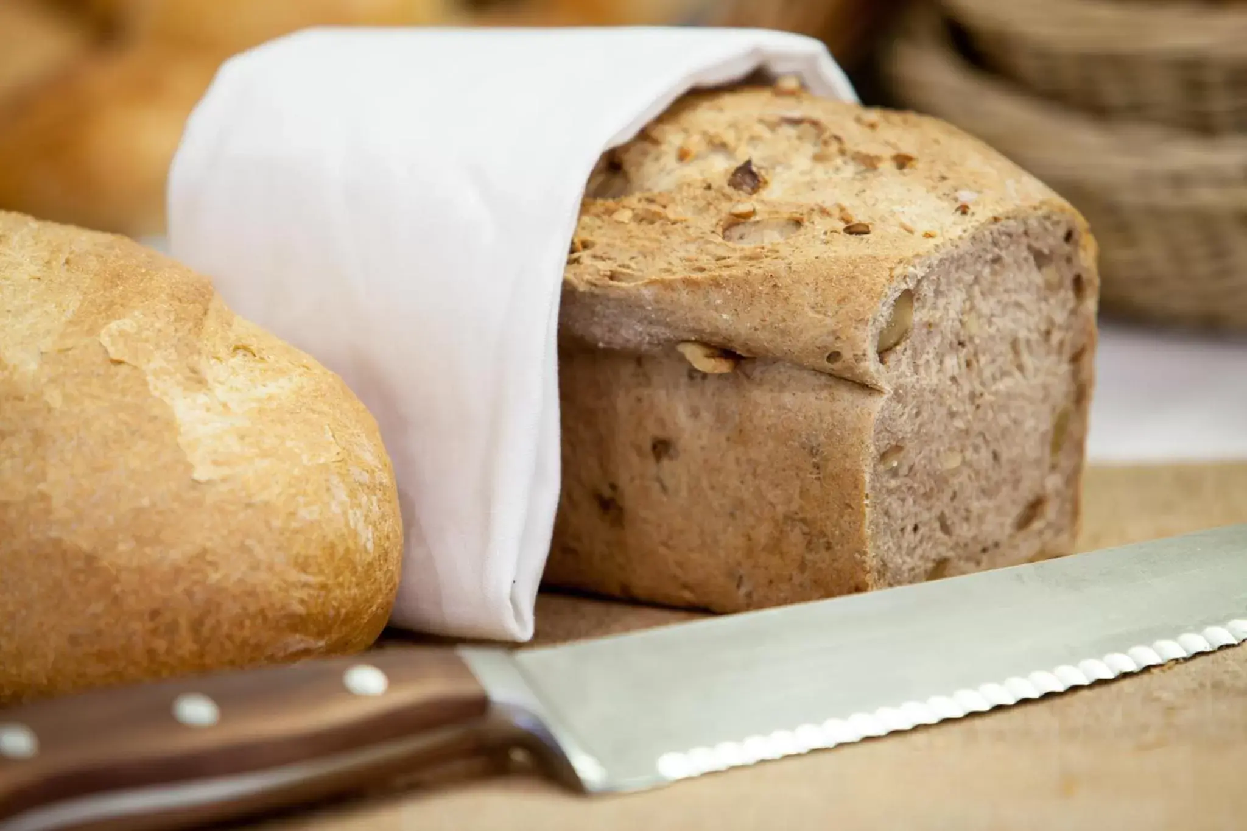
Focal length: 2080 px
How much further from the lens than pixel (x=989, y=713) is the white cloth napkin at (x=438, y=252)?
6.1 cm farther.
So how far away from us is the walnut bread loaf at (x=816, y=357) in this picture?
The walnut bread loaf at (x=816, y=357) sits about 44.3 cm away.
What's the range from the camera to pixel (x=938, y=259)?
45.0 cm from the camera.
How much distance separates the camera from pixel (x=1243, y=699)?
Roughly 40.7 cm.
